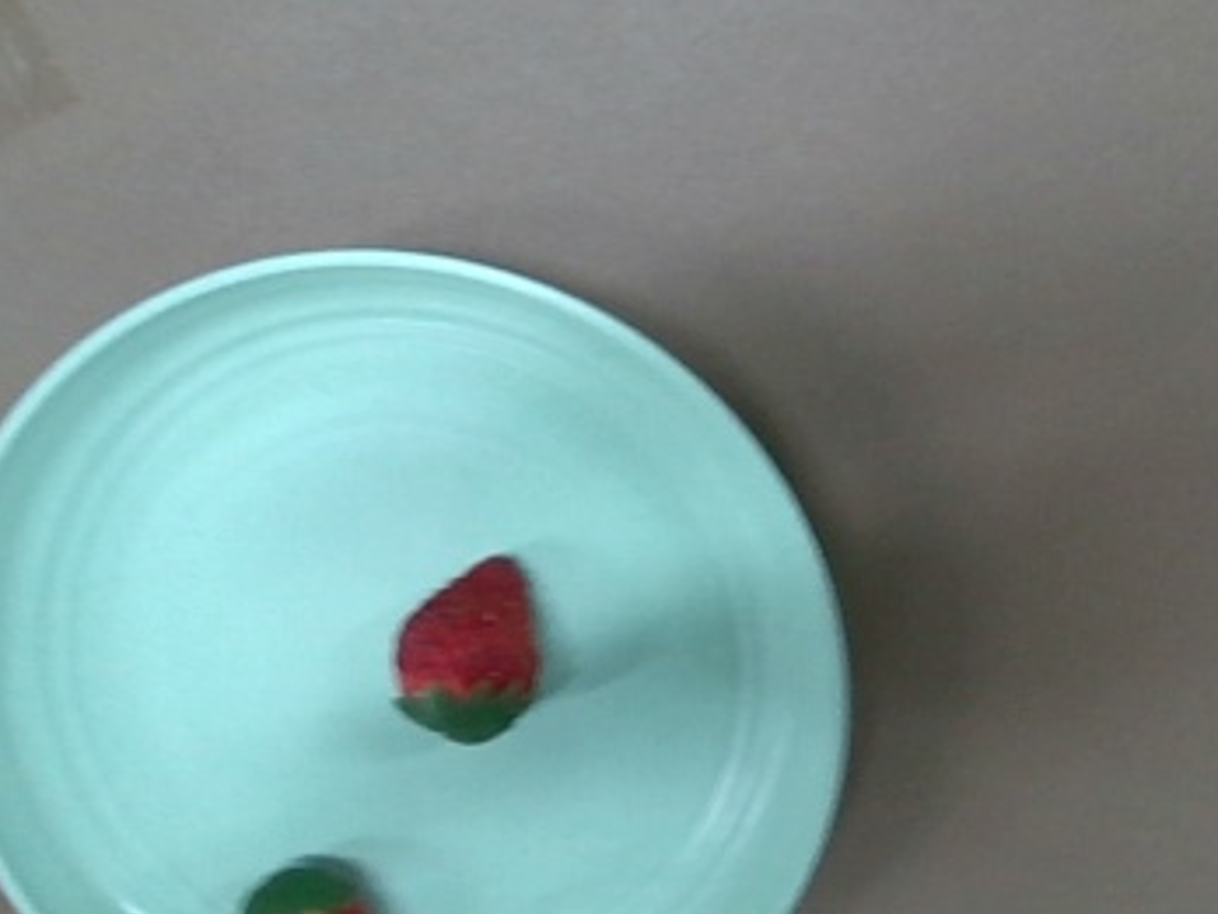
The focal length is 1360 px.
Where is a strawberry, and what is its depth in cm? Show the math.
Location: (467, 660)
Opposite edges: (469, 572), (469, 740)
Size in pixels = 740 − 572 = 168 px
Real size ≈ 3.6 cm
Distance from the camera = focal length × real size / size in pixels = 1360 × 3.6 / 168 = 29.1 cm
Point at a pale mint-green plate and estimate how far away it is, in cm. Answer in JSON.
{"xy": [208, 516], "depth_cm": 30.3}
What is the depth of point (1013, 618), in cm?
30.7
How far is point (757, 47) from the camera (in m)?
0.282
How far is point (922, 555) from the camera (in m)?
0.305
